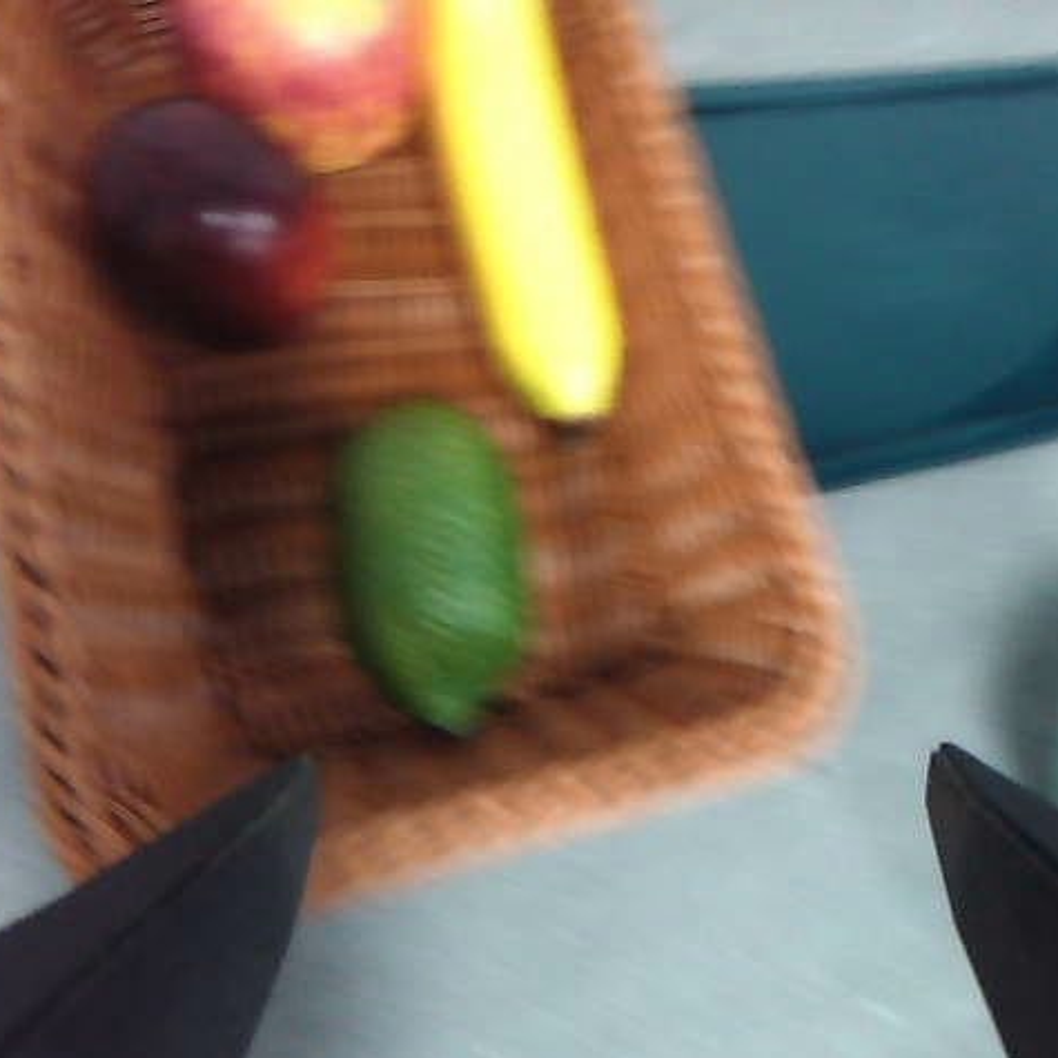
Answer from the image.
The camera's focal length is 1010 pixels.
Estimate the distance between the camera and the banana near (x=522, y=212).
30.0cm

Measure the avocado near (x=426, y=562) for me, longest side.
8.8cm

I'm trying to figure out if the wicker basket near (x=32, y=667) or the avocado near (x=426, y=562) is closer to the camera. Which?
the wicker basket

Hey, how wide's the avocado near (x=426, y=562)?
4.8cm

